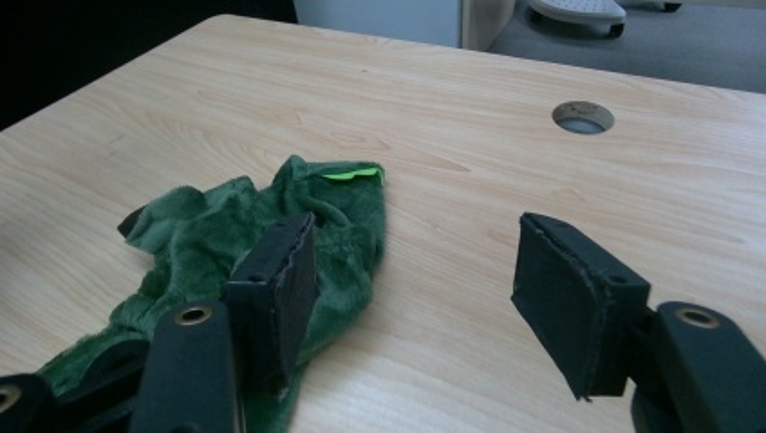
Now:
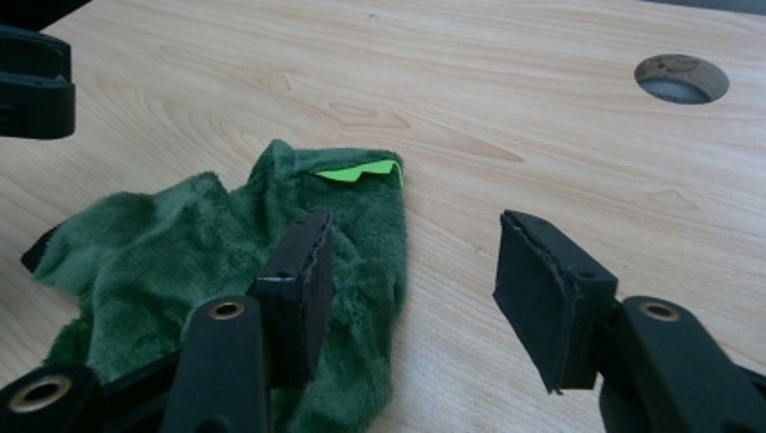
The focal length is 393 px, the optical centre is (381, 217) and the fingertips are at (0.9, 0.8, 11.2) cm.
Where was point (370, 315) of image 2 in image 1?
[357, 254]
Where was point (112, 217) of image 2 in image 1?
[181, 201]
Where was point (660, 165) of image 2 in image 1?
[562, 173]
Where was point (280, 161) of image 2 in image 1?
[297, 168]
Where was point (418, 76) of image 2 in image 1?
[397, 114]
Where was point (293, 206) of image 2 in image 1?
[307, 196]
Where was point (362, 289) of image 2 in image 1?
[354, 240]
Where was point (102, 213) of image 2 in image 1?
[175, 198]
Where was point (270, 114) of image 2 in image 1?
[285, 140]
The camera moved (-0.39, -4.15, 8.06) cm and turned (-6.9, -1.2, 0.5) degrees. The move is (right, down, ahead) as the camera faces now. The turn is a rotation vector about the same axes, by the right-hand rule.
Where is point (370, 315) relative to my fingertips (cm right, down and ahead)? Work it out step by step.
Match in image 1: (357, 254)
Lens distortion: small
With the camera's turn undone = (357, 254) rotated by (6.9, 1.2, -0.5) degrees = (365, 207)
Parallax in y = 207 - 315 = -108 px
Pixels from centre = 207 - 217 = -10 px
Depth = (focal length × move down - pixels from centre × move ahead) / parallax = (393 × (-4.15) - (-10) × 8.06) / (-108) = (-1630.95 - (-80.6)) / (-108) = -1550.35 / (-108) = 14.4 cm
Right of the camera = (x - centre x) × depth / focal length = (370 - 381) × 14.4 / 393 = -0.4 cm
Down from the camera = (y - centre y) × depth / focal length = (315 - 217) × 14.4 / 393 = 3.6 cm
From the fingertips = (right, down, depth) - fingertips = (-0.4, 3.6, 14.4) - (0.9, 0.8, 11.2) = (-1.3, 2.8, 3.2) cm
Would closing now pinch that exact spot? no
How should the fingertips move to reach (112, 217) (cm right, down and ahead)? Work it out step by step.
Match in image 1: (181, 201)
Lens distortion: small
With the camera's turn undone = (181, 201) rotated by (6.9, 1.2, -0.5) degrees = (189, 155)
Parallax in x = 189 - 112 = 77 px
Pixels from centre = 189 - 381 = -192 px
Depth = (focal length × move right - pixels from centre × move ahead) / parallax = (393 × (-0.39) - (-192) × 8.06) / 77 = (-153.27 - (-1547.52)) / 77 = 1394.25 / 77 = 18.1 cm
Right of the camera = (x - centre x) × depth / focal length = (112 - 381) × 18.1 / 393 = -12.4 cm
Down from the camera = (y - centre y) × depth / focal length = (217 - 217) × 18.1 / 393 = 0.0 cm
From the fingertips = (right, down, depth) - fingertips = (-12.4, 0.0, 18.1) - (0.9, 0.8, 11.2) = (-13.3, -0.8, 6.9) cm
Would closing now pinch that exact spot? no
